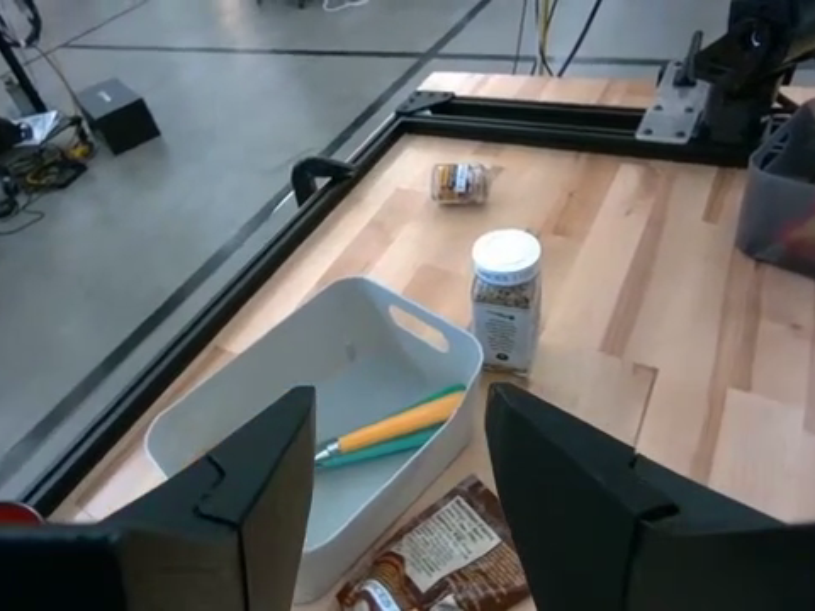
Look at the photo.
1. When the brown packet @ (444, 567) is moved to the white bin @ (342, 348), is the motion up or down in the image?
up
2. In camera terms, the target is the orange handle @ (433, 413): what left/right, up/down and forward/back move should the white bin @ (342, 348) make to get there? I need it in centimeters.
right 6.3 / down 3.9 / back 7.4
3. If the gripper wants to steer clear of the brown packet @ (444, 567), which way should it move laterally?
left
